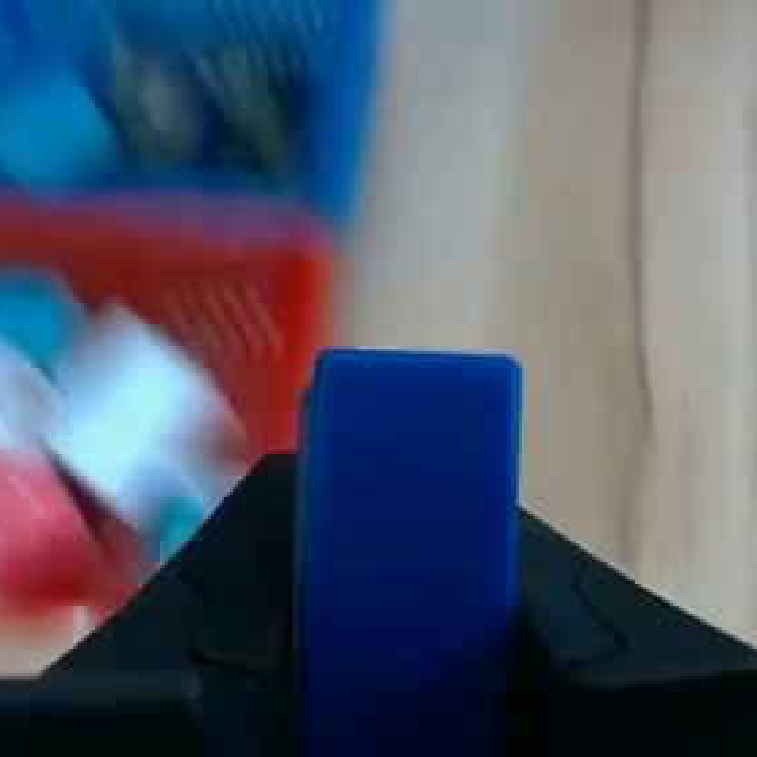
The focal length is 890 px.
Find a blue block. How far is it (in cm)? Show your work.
Position in the image: (406, 558)
Endpoints: (298, 579), (515, 585)
Apparent size = √((515 - 298)² + (585 - 579)²) = 217 px
Actual size ≈ 1.7 cm
Depth = focal length · actual size / apparent size = 890 · 1.7 / 217 = 7.0 cm
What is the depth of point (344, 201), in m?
0.251
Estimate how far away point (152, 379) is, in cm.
25.2
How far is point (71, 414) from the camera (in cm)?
24.8
